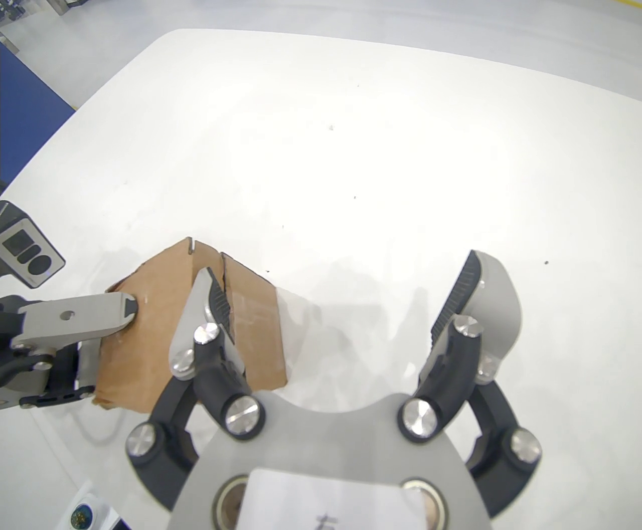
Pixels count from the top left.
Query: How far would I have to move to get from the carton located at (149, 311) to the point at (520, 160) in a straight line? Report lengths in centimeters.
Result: 32.5 cm
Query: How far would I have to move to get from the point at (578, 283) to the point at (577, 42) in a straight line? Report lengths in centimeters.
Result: 214.2 cm
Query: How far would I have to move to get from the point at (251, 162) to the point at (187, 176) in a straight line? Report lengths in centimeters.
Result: 8.4 cm
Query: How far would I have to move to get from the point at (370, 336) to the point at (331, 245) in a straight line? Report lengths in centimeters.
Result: 8.5 cm
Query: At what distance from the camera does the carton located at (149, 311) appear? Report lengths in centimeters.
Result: 12.2 cm
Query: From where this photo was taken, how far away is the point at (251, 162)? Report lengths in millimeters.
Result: 283 mm
